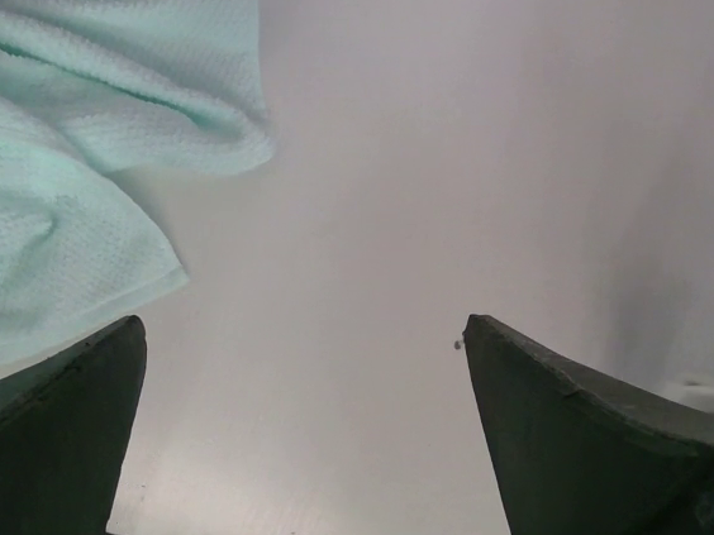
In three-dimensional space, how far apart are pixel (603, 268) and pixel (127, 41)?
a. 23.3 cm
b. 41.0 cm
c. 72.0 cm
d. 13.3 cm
b
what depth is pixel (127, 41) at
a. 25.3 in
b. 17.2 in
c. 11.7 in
c
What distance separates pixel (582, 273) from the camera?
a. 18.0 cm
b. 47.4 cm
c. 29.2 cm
b
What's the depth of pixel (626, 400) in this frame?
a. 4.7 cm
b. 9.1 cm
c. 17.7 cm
b
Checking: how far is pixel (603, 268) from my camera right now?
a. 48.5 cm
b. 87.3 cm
a
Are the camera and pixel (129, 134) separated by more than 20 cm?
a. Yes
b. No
a
